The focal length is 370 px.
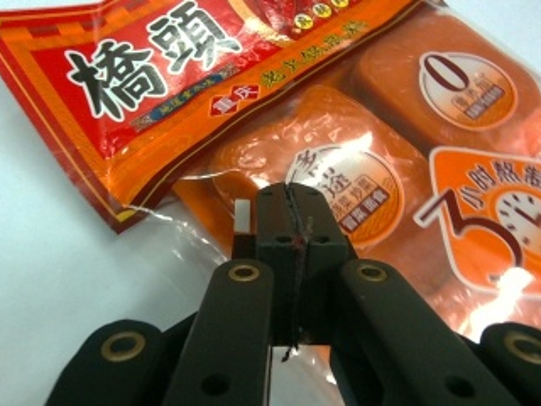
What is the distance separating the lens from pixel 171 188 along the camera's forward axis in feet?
0.39

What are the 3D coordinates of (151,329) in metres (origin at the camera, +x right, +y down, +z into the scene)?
(-0.020, 0.021, 0.060)

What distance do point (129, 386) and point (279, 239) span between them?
4.2 centimetres

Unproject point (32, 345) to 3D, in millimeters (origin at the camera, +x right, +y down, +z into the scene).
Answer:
(-69, 42, 102)

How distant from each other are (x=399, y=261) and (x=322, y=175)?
0.106ft

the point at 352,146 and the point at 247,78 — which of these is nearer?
the point at 352,146

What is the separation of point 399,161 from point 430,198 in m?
0.01

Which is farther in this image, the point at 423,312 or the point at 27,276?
the point at 27,276

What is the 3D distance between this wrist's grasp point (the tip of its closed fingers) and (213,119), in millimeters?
48

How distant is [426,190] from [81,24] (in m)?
0.13

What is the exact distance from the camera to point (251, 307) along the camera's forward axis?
63mm

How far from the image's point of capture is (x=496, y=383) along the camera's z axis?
1.91 inches

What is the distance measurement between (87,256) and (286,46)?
111 mm

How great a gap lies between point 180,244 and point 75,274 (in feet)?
0.11

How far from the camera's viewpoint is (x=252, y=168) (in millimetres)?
104

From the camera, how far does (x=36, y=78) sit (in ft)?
0.40

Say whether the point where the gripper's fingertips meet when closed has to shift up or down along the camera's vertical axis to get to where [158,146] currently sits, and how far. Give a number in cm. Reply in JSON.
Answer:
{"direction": "up", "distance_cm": 2.6}

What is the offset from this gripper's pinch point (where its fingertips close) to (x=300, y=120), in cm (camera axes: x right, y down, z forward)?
(0.5, -3.3, 0.6)

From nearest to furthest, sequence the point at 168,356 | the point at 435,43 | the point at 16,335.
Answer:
the point at 168,356
the point at 16,335
the point at 435,43

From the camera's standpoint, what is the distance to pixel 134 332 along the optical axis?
60mm

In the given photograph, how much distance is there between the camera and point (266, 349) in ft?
0.18

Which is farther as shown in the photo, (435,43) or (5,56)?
(435,43)

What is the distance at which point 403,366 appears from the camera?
5.1 cm

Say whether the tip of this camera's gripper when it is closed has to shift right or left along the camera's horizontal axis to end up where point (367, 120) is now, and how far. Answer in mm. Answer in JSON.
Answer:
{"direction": "right", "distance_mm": 28}

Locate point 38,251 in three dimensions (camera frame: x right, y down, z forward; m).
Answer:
(-0.076, 0.016, 0.114)

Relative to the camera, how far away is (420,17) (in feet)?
0.54

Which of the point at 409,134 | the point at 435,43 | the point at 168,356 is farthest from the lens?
the point at 435,43
